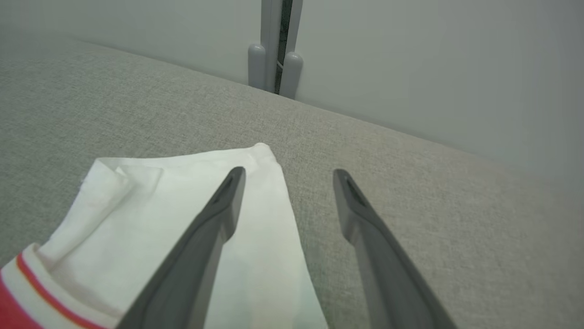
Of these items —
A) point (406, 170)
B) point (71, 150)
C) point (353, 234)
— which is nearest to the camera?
point (353, 234)

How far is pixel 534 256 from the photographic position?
176 millimetres

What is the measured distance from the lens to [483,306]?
0.475 feet

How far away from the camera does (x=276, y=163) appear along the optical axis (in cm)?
18.2

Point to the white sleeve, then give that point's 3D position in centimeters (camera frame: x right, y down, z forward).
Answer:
(173, 220), at (-7.4, 3.6, 14.1)

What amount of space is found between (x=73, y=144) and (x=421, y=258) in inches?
10.58

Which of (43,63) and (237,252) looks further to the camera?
(43,63)

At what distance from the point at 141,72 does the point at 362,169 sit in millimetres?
243

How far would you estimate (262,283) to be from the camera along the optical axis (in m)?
0.129

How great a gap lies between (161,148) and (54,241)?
0.277 feet

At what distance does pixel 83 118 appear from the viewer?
18.0 centimetres

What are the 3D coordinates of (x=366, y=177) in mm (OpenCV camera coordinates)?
(65, 13, 193)

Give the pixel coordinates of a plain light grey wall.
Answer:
(433, 69)

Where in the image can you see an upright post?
(276,45)

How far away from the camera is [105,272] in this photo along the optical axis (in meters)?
0.119

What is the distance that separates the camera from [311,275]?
13.7 centimetres

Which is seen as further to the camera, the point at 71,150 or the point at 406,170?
the point at 406,170

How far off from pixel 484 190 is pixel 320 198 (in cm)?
17.1

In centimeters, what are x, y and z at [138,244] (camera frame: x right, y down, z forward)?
(-8.9, 4.8, 12.9)

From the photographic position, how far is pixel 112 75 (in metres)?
0.221
